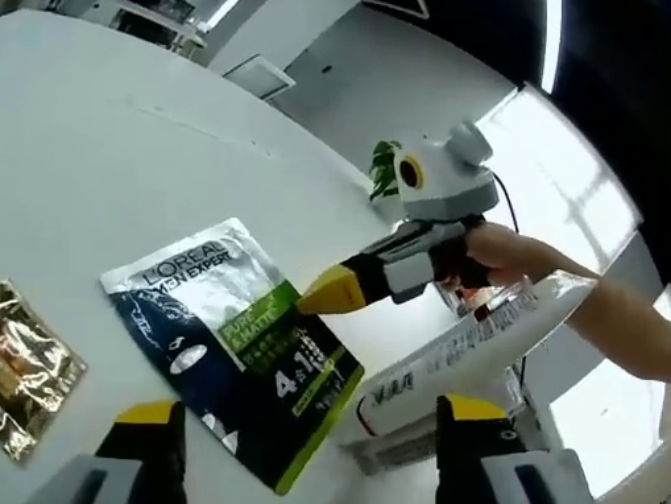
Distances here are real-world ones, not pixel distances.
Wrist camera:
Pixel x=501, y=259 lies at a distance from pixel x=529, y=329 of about 10.1 centimeters.
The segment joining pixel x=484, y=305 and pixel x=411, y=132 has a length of 263.6 centimeters.
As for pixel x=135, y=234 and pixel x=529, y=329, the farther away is pixel x=135, y=234.
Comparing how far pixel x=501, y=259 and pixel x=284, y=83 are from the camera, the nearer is pixel x=501, y=259.
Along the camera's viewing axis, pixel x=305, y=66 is 294.2 centimeters out.
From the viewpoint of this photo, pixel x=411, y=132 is 244.1 centimeters away.
